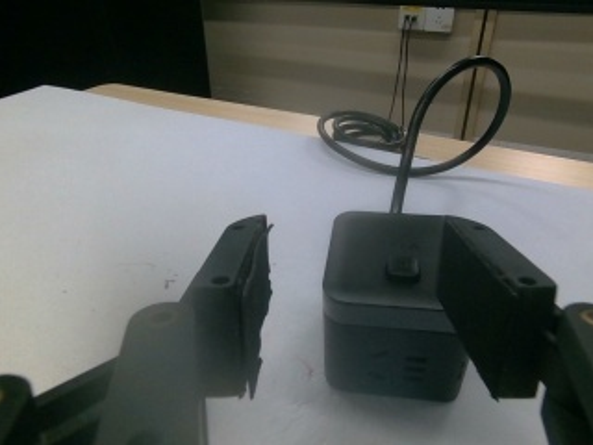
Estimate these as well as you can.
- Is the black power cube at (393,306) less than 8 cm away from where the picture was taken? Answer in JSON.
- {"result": false}
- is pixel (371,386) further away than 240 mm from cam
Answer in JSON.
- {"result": false}
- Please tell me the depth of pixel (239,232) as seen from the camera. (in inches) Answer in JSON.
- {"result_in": 3.7}
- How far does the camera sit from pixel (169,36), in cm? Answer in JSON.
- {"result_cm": 121.9}
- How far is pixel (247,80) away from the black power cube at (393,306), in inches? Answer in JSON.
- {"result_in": 67.3}
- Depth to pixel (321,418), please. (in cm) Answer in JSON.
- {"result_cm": 16.4}
